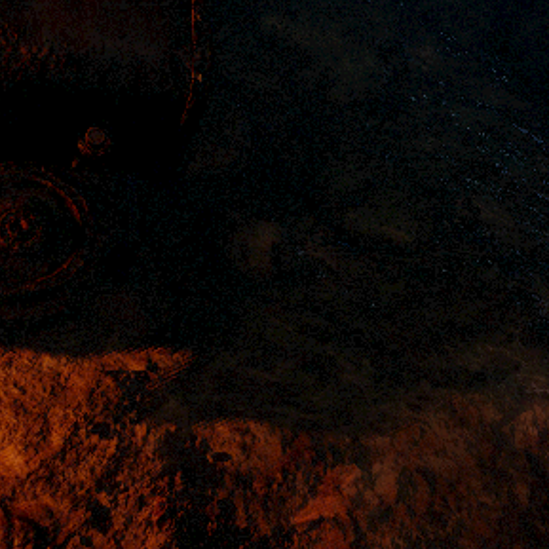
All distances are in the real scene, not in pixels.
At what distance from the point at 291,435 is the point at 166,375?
1.51ft

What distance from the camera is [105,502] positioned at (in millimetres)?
1796

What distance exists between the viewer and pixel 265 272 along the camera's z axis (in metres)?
2.42

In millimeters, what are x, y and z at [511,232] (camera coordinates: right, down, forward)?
(1193, -209, 2927)

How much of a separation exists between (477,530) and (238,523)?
2.59 feet

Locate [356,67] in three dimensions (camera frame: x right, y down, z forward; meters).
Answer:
(0.50, -1.23, 3.57)

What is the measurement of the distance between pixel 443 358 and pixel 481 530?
24.5 inches

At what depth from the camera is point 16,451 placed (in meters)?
1.84

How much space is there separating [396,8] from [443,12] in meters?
0.56

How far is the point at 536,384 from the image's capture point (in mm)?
2322

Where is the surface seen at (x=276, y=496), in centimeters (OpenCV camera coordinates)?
(2, 68, 188)

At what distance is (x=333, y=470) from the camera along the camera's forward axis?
6.41ft

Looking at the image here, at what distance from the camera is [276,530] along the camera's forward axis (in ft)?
5.98

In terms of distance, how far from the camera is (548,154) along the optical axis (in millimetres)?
3698

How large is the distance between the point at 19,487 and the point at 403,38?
11.9ft

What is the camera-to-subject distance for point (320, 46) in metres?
3.52

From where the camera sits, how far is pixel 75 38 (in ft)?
5.46
